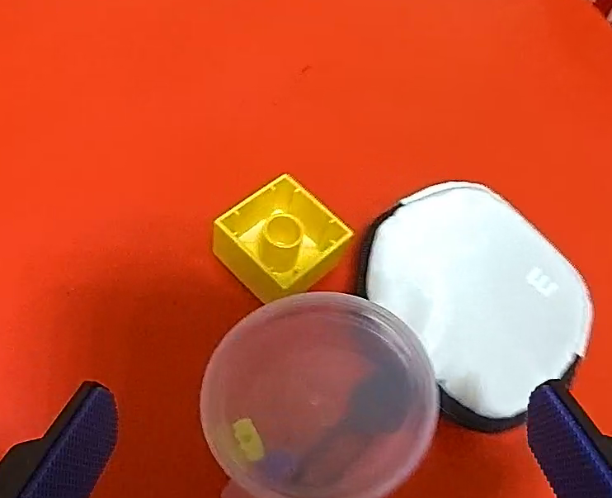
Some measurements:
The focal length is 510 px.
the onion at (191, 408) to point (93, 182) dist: not in this picture
range the red table at (68, 87) to point (521, 92): 24.4 cm
white zip pouch (x, y): (477, 297)
yellow toy block (x, y): (283, 239)
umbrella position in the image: not visible
depth of point (71, 20): 23.4 cm
